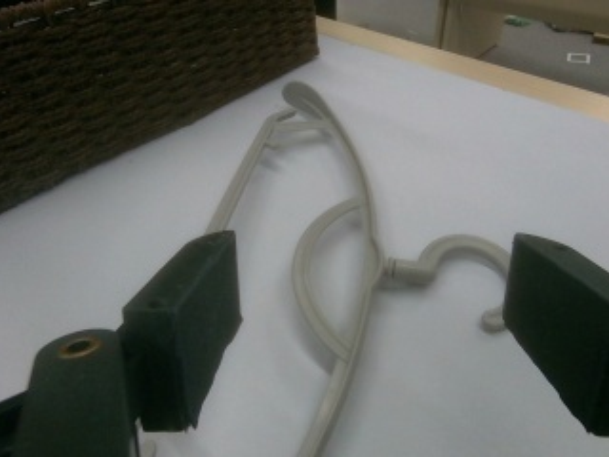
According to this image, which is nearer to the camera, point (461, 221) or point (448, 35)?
point (461, 221)

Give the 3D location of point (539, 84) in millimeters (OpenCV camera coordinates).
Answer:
(258, -158, 434)

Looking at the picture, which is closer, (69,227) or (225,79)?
(69,227)

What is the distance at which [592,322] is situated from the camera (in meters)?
0.069

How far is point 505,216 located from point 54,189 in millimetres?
340

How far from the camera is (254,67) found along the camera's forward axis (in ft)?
1.371

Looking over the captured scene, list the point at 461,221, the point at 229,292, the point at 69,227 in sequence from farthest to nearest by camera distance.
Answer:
the point at 69,227
the point at 461,221
the point at 229,292

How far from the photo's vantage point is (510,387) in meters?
0.191

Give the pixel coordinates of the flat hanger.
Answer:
(351, 248)

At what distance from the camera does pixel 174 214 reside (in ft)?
0.996

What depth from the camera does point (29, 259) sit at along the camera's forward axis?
0.285 m

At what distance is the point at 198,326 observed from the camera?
0.078 metres

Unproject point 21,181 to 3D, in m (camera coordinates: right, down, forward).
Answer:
(-0.209, -0.035, 0.320)

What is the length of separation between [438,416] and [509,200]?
6.55 inches

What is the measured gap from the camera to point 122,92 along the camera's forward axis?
13.42 inches

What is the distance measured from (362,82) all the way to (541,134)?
0.595ft

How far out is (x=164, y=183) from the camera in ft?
1.084

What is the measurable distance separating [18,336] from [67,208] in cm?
10.9
